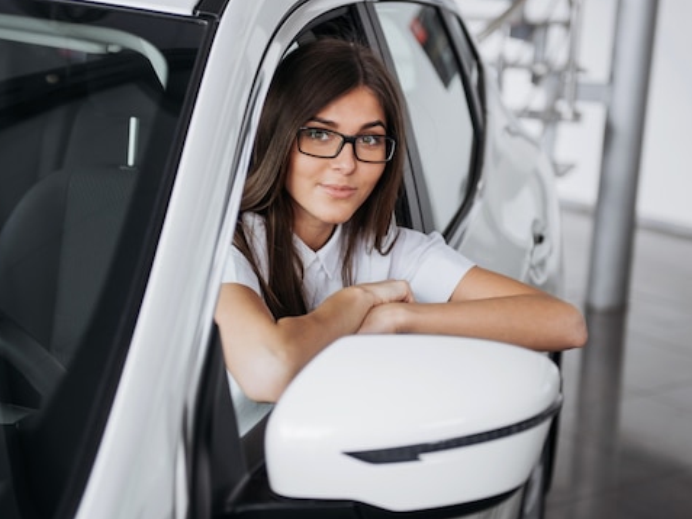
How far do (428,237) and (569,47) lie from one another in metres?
4.15

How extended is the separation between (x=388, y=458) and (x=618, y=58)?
4.83 meters

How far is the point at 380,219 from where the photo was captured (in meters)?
1.82

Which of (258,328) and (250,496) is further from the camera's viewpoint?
(258,328)

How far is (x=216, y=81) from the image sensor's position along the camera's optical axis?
119 centimetres

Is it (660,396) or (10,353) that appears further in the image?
(660,396)

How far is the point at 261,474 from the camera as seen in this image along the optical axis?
1.15 meters

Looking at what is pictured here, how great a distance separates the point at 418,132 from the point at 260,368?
0.86 metres

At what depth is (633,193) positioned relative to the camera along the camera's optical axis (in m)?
5.62

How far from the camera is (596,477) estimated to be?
359 cm

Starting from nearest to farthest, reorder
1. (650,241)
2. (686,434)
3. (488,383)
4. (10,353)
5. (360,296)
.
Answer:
(488,383)
(10,353)
(360,296)
(686,434)
(650,241)

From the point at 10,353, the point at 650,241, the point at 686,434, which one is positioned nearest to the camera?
the point at 10,353

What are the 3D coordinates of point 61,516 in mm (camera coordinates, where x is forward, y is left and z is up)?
(984, 241, -219)

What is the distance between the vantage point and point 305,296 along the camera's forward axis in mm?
1773

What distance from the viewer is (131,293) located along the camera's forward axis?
3.57 ft

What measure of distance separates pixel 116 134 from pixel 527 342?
73 centimetres

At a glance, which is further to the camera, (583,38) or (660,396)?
(583,38)

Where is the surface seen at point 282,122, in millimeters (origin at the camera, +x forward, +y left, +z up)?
(1645, 90, 193)

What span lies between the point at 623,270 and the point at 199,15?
4.65 meters

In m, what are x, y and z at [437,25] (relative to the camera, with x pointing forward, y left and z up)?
(2.45, -0.19, 0.49)

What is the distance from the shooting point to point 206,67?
1.21 metres

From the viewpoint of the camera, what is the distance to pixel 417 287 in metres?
1.87

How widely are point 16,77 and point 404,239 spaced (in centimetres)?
74
